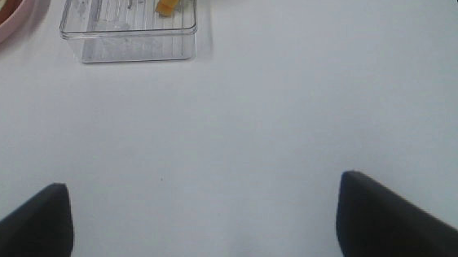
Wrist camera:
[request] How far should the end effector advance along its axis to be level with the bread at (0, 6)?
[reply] 36.0 cm from the fingertips.
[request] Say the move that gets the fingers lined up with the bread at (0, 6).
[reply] Correction is 20.7 cm to the left and 0.9 cm up.
